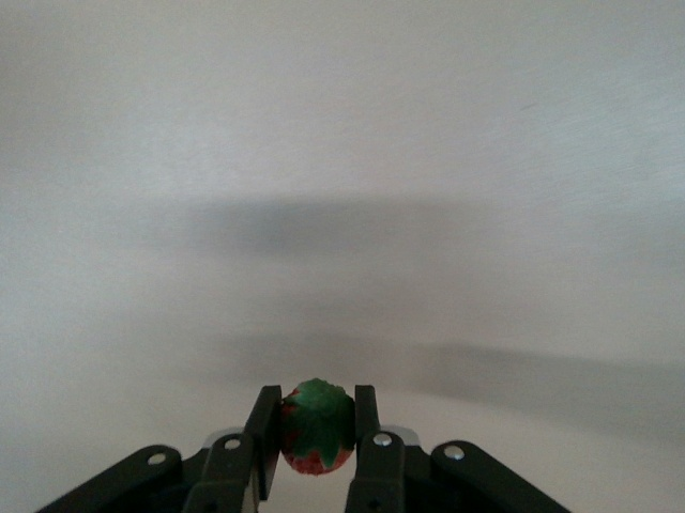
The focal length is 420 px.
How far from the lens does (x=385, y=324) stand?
0.714ft

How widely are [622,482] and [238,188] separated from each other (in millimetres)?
244

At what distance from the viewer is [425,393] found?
218 millimetres

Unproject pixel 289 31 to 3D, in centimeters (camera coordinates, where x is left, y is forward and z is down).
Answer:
(2.8, 20.5, -11.3)

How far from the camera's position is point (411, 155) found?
0.200m

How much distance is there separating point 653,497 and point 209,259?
10.06 inches

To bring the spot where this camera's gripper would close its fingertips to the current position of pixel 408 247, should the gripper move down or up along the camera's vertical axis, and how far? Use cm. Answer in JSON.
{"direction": "up", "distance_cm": 6.5}

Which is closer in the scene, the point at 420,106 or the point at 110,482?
the point at 110,482

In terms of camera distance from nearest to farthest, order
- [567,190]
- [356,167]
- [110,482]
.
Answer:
[110,482] → [567,190] → [356,167]

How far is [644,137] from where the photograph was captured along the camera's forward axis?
0.563ft

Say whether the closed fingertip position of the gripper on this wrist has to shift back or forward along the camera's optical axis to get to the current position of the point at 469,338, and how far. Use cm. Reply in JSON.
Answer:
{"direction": "forward", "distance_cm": 4.3}

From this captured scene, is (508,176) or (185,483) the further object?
(508,176)

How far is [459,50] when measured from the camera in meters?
0.186

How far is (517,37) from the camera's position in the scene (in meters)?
0.178

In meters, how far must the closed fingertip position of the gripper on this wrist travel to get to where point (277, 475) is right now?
0.113

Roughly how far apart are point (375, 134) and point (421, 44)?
45 millimetres

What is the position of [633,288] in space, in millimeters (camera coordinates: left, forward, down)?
(-128, 183, 13)

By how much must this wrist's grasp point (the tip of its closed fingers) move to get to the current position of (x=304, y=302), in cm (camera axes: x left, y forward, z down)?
(1.2, 6.4, -3.5)

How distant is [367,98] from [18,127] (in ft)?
0.741

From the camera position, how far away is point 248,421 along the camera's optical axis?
0.133 meters

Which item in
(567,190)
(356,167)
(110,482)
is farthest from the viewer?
(356,167)

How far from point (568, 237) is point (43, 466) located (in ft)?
1.281

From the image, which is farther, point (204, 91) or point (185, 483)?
point (204, 91)

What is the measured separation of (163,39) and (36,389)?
0.259 m

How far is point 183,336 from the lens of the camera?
253 mm

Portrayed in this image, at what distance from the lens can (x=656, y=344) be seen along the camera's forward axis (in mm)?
184

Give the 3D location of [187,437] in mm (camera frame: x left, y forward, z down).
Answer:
(102, 266, 116)
